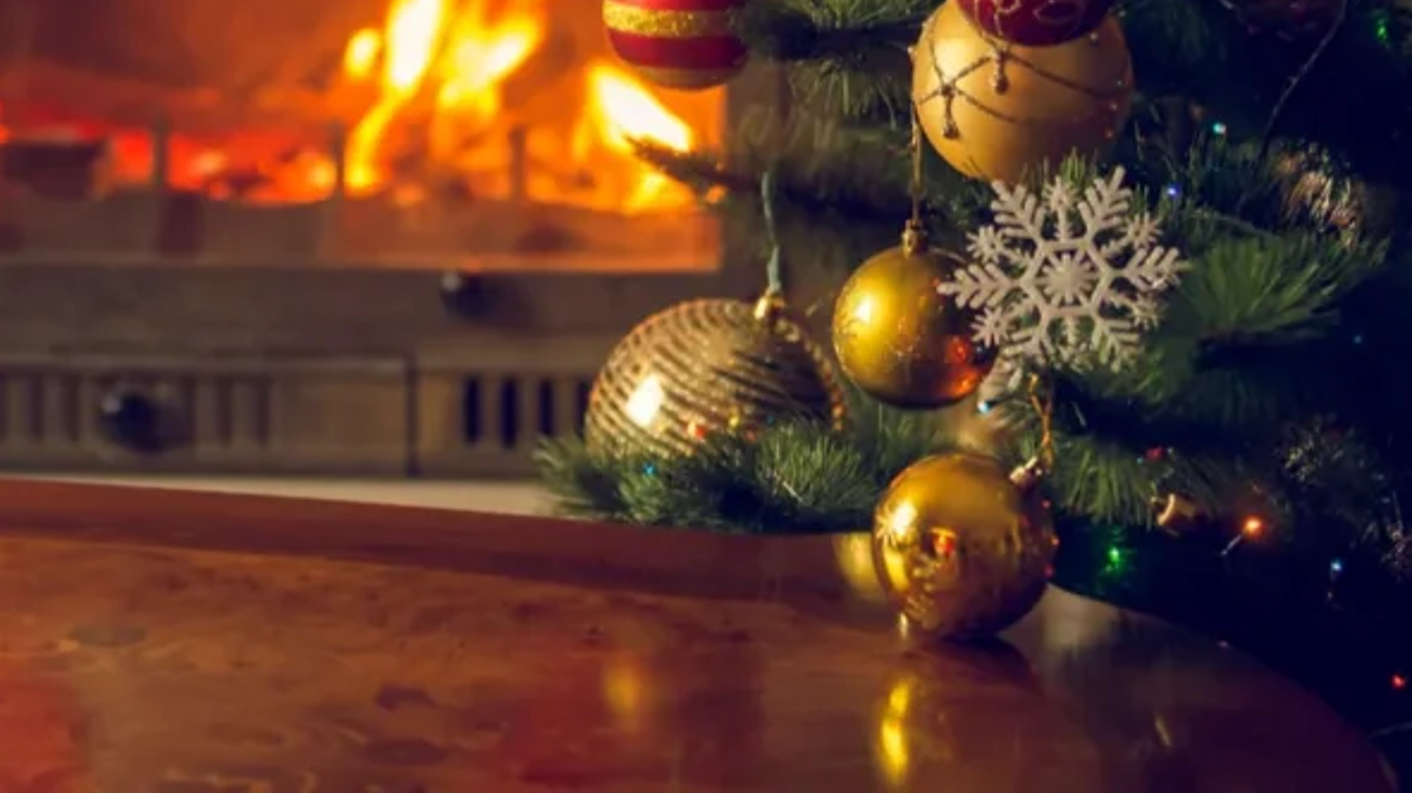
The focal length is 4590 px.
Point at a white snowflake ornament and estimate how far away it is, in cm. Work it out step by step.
Pixel: (1064, 278)
Edges: (975, 321), (1157, 230)
Span in the image = sqrt((1157 - 975)^2 + (321 - 230)^2) = 203 px
True span: about 6.9 cm
Depth = focal length * true span / span in the image = 4590 * 6.9 / 203 = 156.0 cm
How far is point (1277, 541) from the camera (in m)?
1.660
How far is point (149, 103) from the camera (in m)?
2.623
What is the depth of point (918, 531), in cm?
148.3
